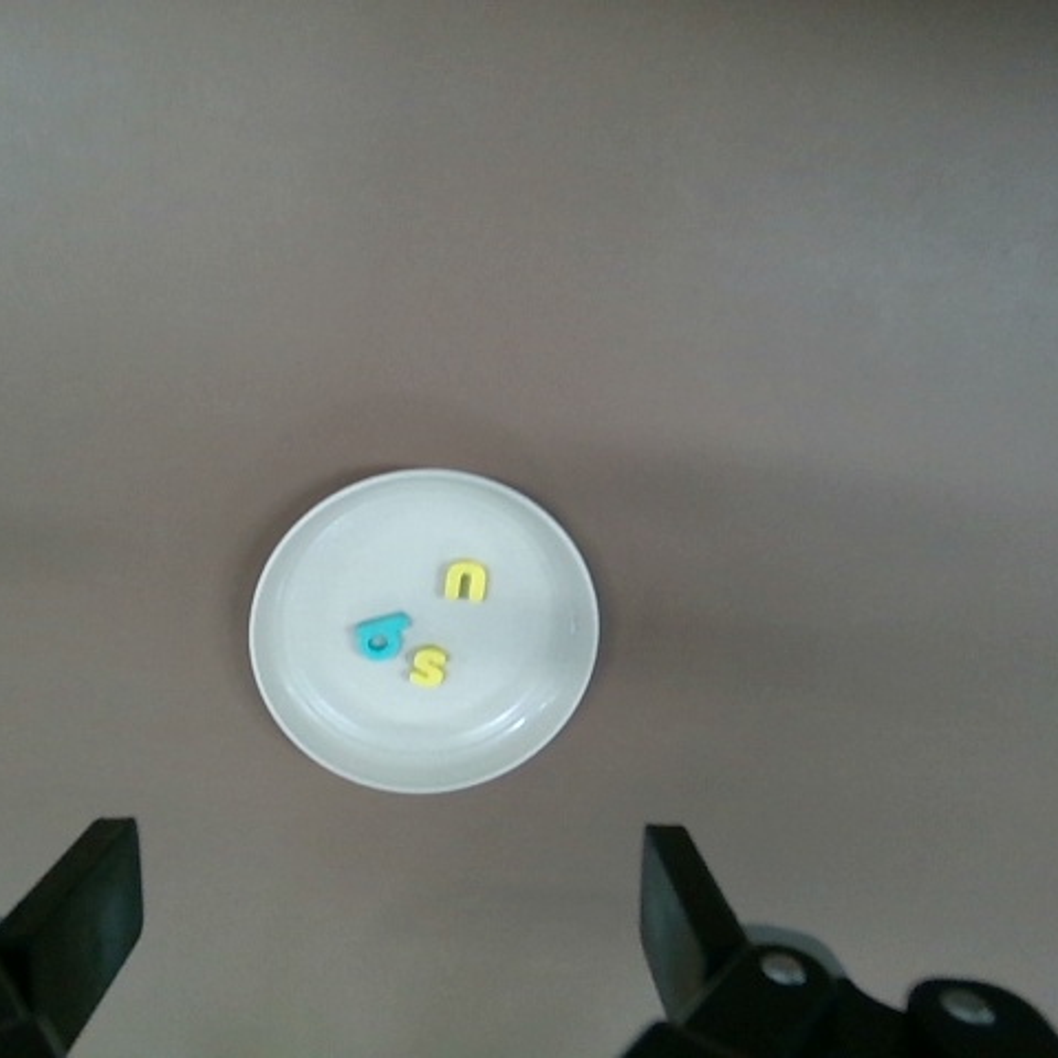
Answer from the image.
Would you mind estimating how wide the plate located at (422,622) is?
7.8 inches

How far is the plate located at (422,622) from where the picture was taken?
19.8 inches

